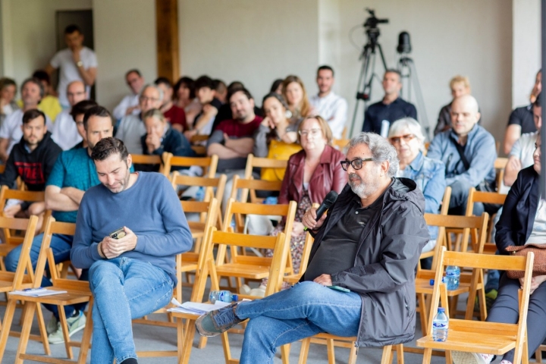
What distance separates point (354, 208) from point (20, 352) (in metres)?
1.85

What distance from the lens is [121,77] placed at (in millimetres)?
9805

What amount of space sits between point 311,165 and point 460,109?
1.14m

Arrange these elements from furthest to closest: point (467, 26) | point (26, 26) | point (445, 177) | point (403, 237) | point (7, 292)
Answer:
point (26, 26)
point (467, 26)
point (445, 177)
point (7, 292)
point (403, 237)

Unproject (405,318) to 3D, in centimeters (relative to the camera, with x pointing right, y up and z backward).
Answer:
(54, -55, -323)

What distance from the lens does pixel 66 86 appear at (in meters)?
9.88

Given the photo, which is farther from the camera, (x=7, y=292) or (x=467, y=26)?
(x=467, y=26)

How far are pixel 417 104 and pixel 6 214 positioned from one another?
4.75m

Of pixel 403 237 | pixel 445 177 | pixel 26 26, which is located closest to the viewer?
pixel 403 237

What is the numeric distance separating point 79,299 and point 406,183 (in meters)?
1.67

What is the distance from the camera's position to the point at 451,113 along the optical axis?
546cm

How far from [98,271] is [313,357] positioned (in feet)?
4.09

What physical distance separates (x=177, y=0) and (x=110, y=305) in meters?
6.55

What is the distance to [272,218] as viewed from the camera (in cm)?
531

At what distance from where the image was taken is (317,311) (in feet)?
10.2

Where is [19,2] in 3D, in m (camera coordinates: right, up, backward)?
(-3.40, 2.41, -10.67)

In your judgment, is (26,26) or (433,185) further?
(26,26)

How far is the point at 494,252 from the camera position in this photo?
4.47 m

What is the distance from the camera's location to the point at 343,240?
3387 millimetres

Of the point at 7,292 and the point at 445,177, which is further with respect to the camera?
the point at 445,177

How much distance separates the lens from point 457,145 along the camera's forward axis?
546cm

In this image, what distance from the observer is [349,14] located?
8.87 meters

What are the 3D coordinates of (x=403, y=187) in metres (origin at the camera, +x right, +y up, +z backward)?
(0.55, -0.02, -3.38)
